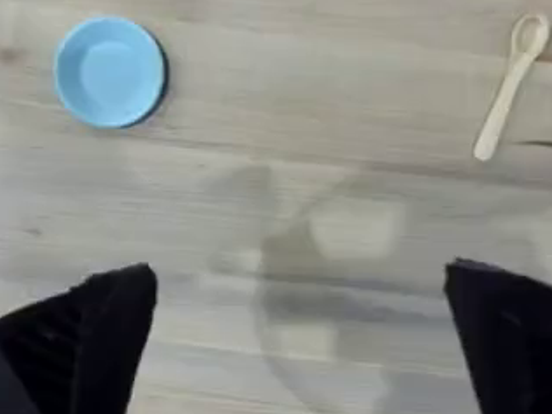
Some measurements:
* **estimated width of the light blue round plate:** 78 millimetres
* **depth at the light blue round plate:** 462 millimetres
